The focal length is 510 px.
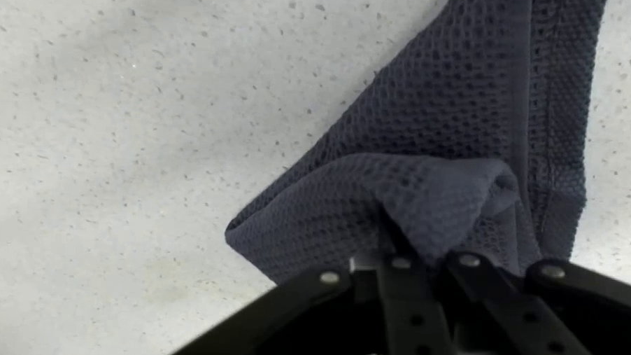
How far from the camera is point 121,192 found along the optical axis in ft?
1.003

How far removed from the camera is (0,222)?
1.122 ft

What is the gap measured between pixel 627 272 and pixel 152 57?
27.3 centimetres

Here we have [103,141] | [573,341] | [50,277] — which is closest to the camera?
[573,341]

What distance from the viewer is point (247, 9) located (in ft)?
0.736

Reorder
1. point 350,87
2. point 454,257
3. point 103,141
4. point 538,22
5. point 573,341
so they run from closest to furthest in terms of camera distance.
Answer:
point 573,341 < point 454,257 < point 538,22 < point 350,87 < point 103,141

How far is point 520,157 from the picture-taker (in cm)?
22.1

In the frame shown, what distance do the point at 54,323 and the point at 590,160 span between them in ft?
1.309

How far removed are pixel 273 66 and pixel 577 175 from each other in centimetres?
14.9

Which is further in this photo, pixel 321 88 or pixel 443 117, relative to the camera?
pixel 321 88

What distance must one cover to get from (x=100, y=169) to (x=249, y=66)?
12.0cm

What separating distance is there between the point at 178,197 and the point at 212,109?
6.8cm

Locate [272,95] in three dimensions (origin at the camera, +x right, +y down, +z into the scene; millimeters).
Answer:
(-21, -40, 248)

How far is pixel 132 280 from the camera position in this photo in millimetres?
356

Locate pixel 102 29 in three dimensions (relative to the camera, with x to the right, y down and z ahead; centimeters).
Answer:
(-10.1, -7.0, 24.2)

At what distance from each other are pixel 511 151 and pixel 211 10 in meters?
0.144

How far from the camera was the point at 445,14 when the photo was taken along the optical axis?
20.2cm

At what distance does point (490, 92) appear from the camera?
0.667 feet

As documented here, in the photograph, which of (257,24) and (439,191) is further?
(257,24)

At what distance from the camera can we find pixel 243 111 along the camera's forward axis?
10.10 inches

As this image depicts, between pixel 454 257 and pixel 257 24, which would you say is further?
pixel 257 24

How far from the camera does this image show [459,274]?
0.120 metres

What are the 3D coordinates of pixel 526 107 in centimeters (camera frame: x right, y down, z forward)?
(8.6, -2.8, 20.9)
